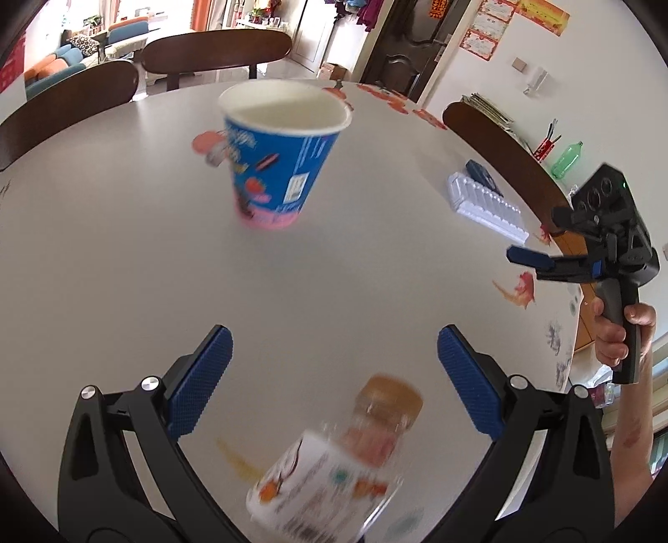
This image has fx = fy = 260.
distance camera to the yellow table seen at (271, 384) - not in frame
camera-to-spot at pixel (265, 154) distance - 0.15 m
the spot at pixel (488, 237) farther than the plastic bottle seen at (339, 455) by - 0.18 m
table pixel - (125, 251)
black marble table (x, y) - not visible
